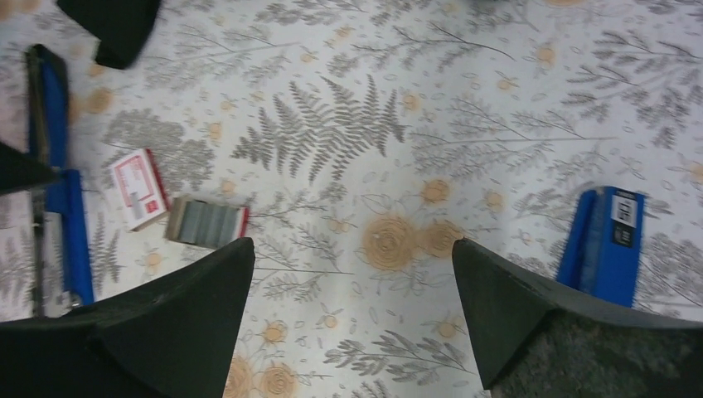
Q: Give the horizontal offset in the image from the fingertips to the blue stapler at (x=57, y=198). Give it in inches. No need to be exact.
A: 11 inches to the left.
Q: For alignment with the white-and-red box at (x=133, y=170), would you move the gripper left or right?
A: Left.
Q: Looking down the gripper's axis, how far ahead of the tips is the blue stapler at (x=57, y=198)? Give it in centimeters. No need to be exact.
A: Approx. 13 centimeters.
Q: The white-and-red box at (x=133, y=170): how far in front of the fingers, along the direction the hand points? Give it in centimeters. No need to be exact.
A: Approx. 15 centimeters.
